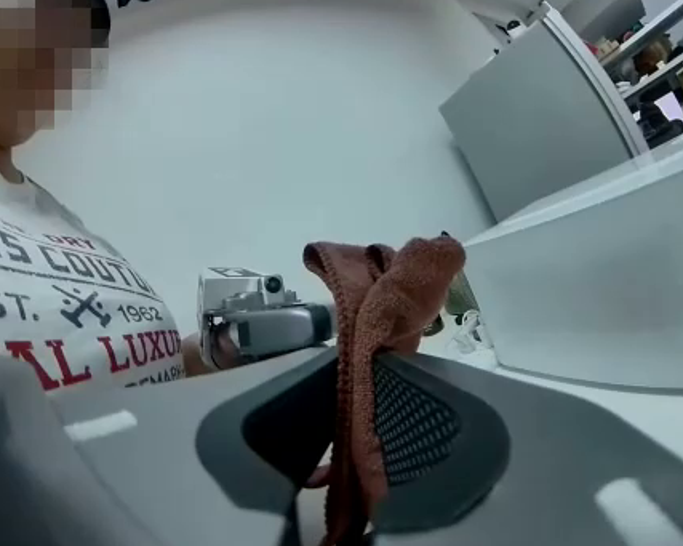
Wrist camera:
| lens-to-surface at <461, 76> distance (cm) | 100.7 |
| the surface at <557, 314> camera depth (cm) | 26.3 |
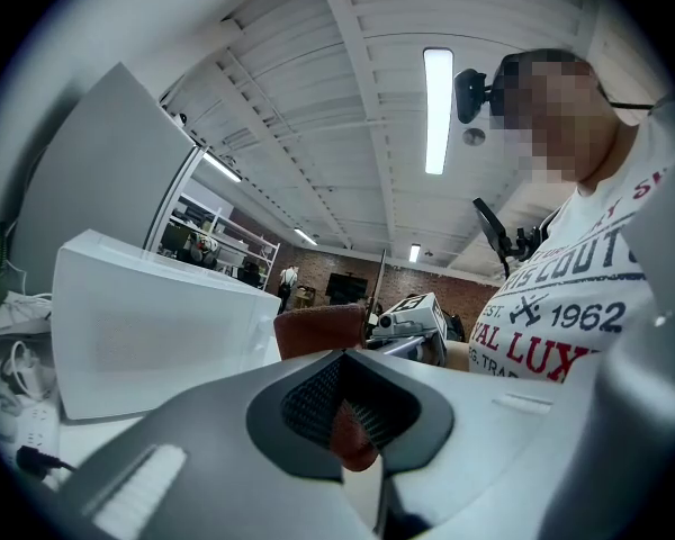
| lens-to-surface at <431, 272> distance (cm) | 483.5 |
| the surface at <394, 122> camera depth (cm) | 143.4 |
